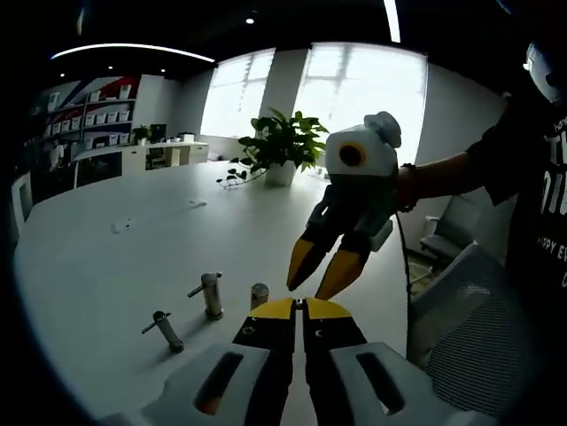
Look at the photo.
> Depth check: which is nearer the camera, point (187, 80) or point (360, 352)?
Point (360, 352).
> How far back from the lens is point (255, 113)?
2.868 meters.
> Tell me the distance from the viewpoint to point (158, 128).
2.582 meters.
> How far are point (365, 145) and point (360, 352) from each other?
0.164 meters.
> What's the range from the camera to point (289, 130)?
0.791 meters.
